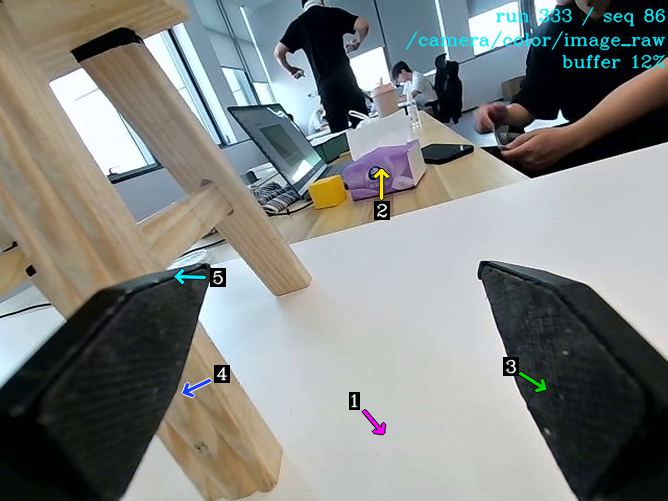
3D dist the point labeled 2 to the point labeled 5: 50.2cm
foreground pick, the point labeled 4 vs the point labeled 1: the point labeled 4
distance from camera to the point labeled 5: 8.4cm
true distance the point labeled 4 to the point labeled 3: 12.3cm
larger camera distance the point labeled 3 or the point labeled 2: the point labeled 2
